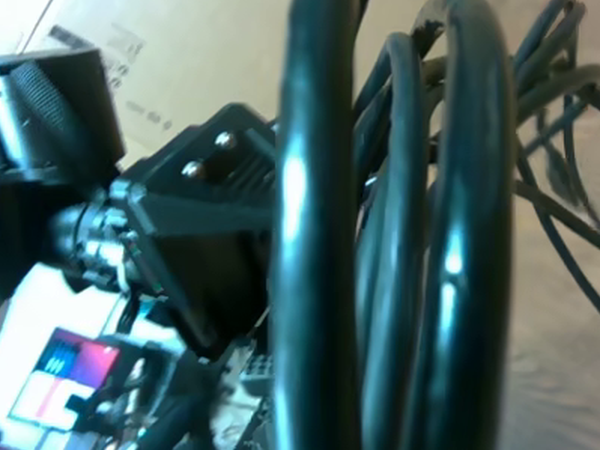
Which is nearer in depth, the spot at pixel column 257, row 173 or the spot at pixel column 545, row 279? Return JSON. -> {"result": "spot at pixel column 257, row 173"}
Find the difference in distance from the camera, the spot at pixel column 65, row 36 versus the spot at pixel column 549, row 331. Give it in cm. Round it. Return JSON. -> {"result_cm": 33}
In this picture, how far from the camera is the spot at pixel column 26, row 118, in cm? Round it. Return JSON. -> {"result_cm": 24}
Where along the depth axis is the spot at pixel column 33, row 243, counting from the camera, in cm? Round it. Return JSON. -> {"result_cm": 28}
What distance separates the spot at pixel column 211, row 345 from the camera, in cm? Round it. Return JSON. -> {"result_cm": 24}
